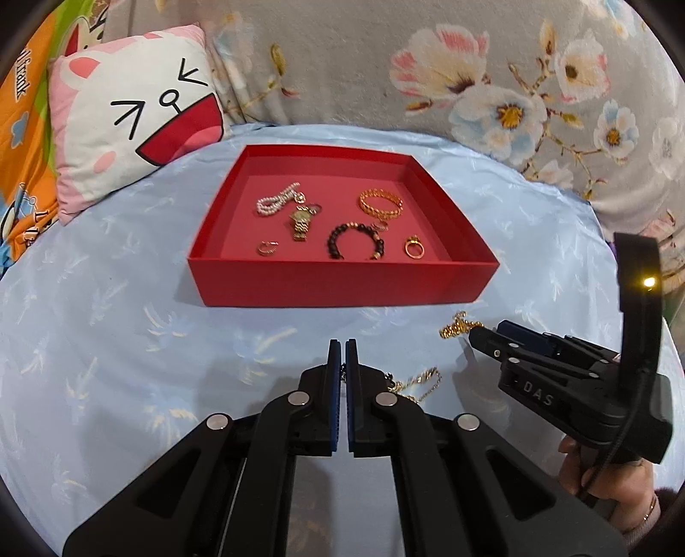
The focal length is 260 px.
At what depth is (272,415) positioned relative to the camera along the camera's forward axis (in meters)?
0.07

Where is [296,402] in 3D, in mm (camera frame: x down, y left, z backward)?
(39, 14, -75)

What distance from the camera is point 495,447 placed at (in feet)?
0.17

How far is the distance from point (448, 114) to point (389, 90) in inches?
5.06

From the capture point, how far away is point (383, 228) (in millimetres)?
286

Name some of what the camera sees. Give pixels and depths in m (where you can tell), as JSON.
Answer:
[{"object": "red box", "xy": [343, 291], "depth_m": 0.191}, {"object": "gold bangle", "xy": [380, 203]}, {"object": "cat-face pillow", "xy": [129, 115]}, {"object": "floral grey cushion", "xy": [471, 77], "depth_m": 0.347}, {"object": "pearl bracelet", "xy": [278, 199]}, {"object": "chain", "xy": [418, 381]}]

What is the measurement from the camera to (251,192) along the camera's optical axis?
31.1 centimetres

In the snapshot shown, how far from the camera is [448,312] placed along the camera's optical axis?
217 millimetres

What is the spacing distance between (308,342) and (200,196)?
0.807ft

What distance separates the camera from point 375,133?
1.507 feet

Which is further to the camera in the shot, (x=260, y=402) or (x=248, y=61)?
(x=248, y=61)

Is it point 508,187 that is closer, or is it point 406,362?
point 406,362

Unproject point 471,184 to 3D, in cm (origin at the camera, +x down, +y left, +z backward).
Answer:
(-16.2, -22.4, -40.1)

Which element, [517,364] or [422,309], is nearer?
[517,364]

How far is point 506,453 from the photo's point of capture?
0.05 m

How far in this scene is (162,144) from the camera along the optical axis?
1.021 feet

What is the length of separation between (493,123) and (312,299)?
0.53 metres

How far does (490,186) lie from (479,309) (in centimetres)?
29.7
